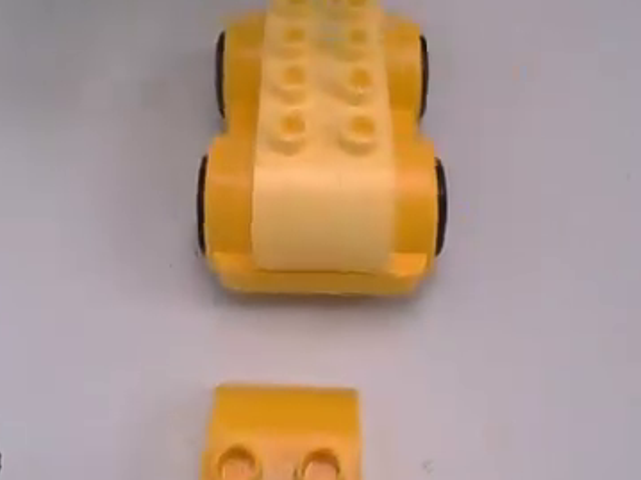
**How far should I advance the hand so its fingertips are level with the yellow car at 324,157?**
7.3 cm

